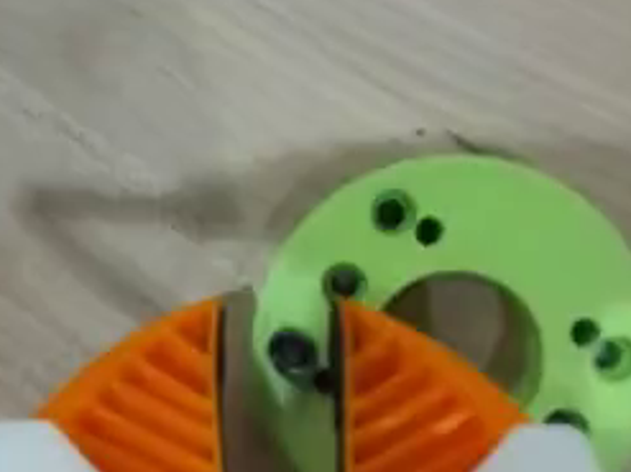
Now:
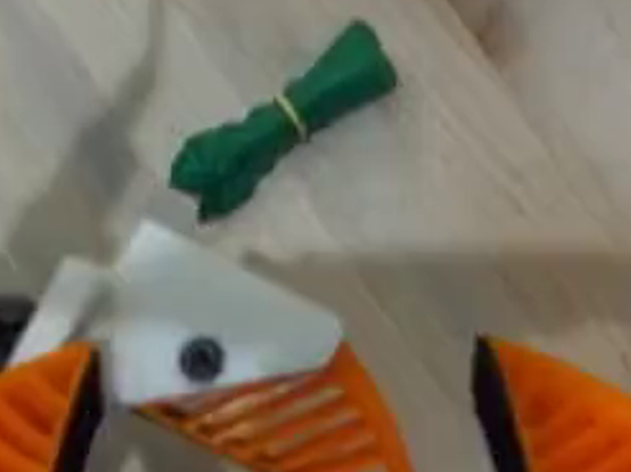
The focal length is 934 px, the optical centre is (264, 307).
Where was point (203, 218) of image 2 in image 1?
out of view
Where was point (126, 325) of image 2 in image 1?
out of view
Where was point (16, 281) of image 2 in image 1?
out of view
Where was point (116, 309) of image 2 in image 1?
out of view
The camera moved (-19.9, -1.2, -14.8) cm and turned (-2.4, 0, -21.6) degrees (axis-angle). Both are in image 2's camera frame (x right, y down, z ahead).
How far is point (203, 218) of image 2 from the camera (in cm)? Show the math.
Same point in image 1: out of view, so can't triangulate
Depth by eye ≈ 38.2 cm
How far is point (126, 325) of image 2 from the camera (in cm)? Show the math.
Same point in image 1: out of view, so can't triangulate
Depth by eye ≈ 20.8 cm
